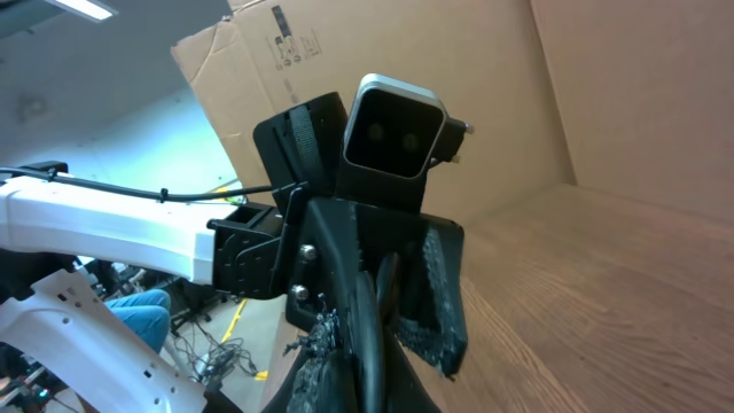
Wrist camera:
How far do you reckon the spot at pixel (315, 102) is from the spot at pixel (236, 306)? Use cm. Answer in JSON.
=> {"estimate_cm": 305.9}
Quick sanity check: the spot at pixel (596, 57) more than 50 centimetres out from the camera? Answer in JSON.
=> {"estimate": true}
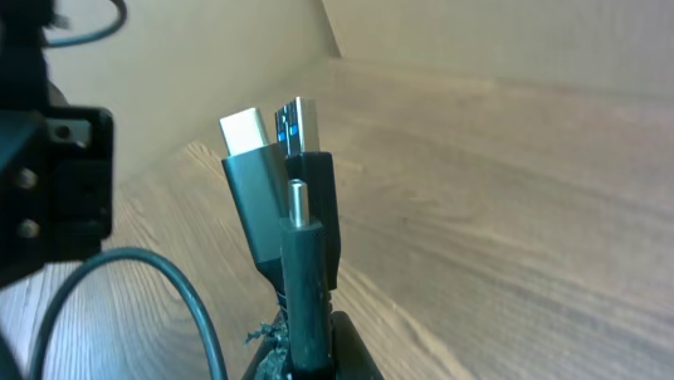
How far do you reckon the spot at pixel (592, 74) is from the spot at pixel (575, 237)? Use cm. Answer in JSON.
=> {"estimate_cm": 25.4}
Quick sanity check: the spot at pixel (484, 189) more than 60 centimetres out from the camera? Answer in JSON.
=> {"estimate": false}
